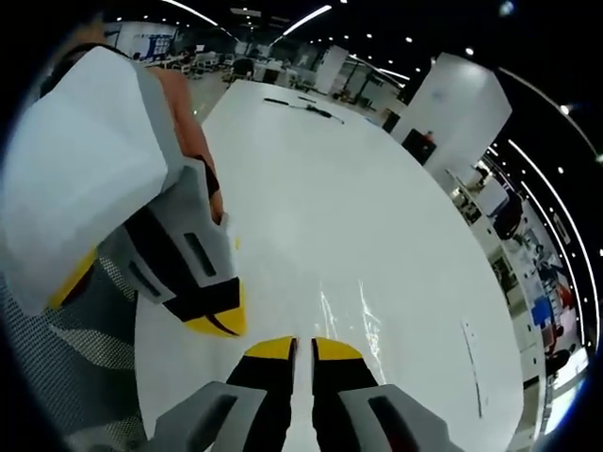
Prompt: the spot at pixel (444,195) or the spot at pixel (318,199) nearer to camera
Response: the spot at pixel (318,199)

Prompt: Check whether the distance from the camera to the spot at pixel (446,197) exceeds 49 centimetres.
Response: yes

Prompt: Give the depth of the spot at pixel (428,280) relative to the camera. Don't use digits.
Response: thirty-six centimetres

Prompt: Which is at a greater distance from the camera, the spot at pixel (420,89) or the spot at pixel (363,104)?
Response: the spot at pixel (363,104)

